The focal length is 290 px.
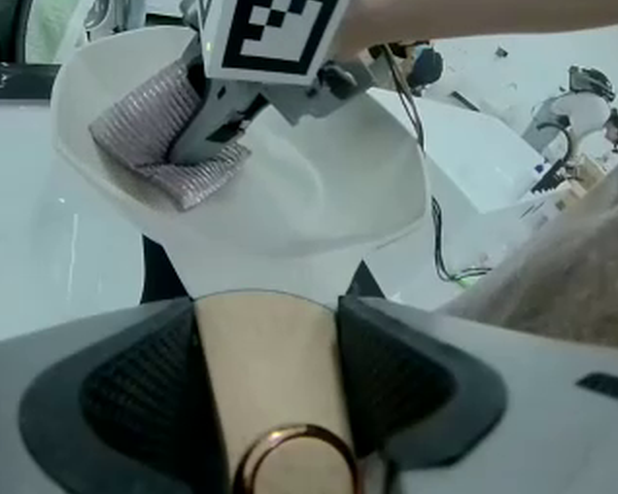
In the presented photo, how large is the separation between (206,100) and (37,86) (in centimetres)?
27.3

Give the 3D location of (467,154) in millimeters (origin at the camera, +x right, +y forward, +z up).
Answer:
(683, 1145, 354)

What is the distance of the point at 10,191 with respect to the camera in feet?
0.562

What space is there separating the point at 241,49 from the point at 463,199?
40.23 inches

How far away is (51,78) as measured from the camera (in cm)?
23.5

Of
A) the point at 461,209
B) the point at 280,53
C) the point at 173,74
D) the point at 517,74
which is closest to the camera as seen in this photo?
the point at 280,53

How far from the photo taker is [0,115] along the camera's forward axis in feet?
0.616

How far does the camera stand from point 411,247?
48.05 inches

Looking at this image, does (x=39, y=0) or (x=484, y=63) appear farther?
(x=484, y=63)

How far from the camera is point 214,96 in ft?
0.535

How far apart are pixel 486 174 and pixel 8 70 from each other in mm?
1454

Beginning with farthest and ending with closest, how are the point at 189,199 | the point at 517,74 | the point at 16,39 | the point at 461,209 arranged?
the point at 517,74 → the point at 461,209 → the point at 16,39 → the point at 189,199

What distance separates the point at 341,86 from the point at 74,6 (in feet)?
2.832

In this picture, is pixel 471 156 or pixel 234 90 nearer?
pixel 234 90

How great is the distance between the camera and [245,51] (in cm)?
11.0

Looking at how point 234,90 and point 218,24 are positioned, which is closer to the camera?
point 218,24

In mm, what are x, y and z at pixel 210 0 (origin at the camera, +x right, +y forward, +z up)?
(-42, 94, 108)

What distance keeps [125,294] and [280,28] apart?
0.188m

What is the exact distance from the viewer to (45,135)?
0.689 feet

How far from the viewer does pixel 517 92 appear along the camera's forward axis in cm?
317.2

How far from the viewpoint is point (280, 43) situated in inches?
4.47

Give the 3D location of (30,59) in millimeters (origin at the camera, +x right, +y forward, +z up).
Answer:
(-697, 423, 418)

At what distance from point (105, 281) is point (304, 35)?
19.8cm
